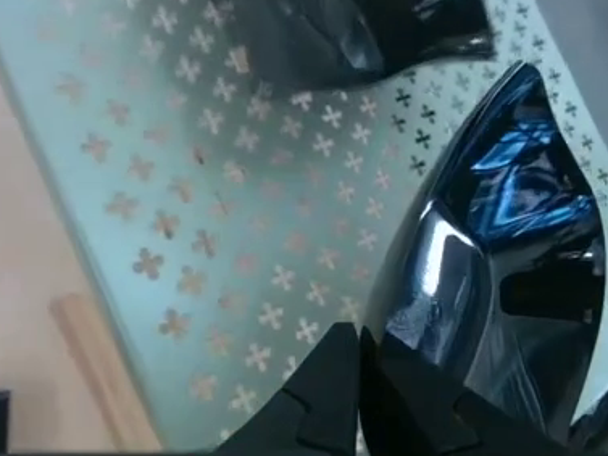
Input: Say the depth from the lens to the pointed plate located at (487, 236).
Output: 4.9 in.
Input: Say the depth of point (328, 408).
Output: 2.6 in.
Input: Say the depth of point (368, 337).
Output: 3.8 in.
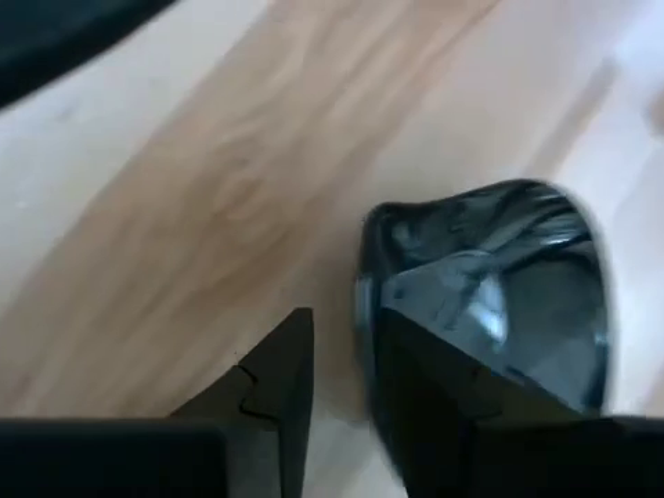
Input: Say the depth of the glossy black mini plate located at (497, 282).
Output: 4.7 in.
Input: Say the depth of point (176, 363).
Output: 4.3 in.
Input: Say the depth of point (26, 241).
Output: 3.6 in.
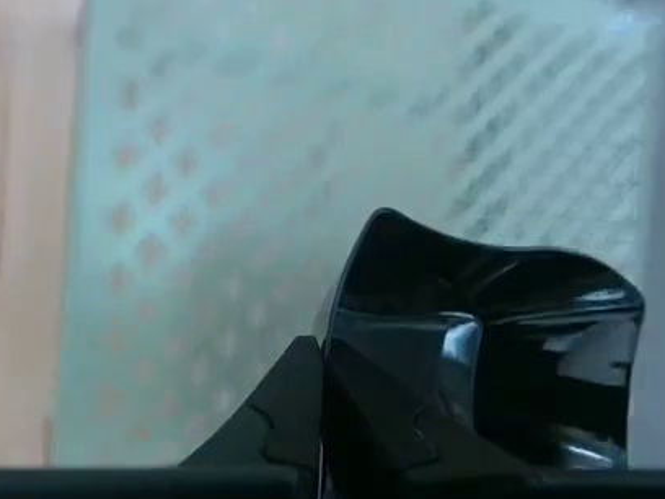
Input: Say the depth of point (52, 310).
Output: 9.3 in.
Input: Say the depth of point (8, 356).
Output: 9.0 in.
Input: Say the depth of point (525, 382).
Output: 4.4 in.
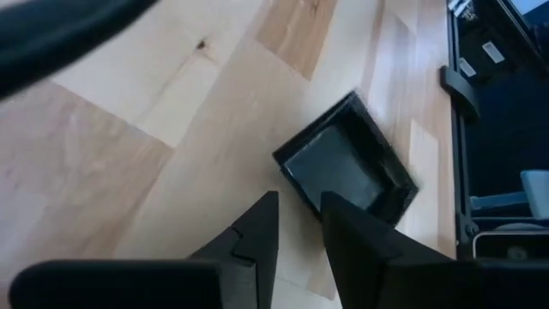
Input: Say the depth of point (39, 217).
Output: 3.0 in.
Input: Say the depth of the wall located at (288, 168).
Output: 4.6 in.
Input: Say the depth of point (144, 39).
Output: 4.2 in.
